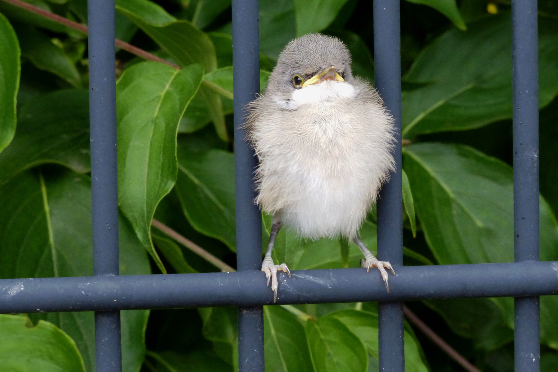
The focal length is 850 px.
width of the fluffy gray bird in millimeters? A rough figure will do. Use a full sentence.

From the image, the width of the fluffy gray bird is estimated at 50 millimeters.

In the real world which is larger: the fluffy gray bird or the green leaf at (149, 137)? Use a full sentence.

Regardless of how they appear in the image, the bigger of the fluffy gray bird and the green leaf at (149, 137) is the fluffy gray bird.

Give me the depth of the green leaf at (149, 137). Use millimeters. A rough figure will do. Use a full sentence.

The photo places the green leaf at (149, 137) at a depth of 306 millimeters.

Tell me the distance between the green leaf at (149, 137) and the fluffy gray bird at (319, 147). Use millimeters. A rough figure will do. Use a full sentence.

The 3D distance between the green leaf at (149, 137) and the fluffy gray bird at (319, 147) comes to 61 millimeters.

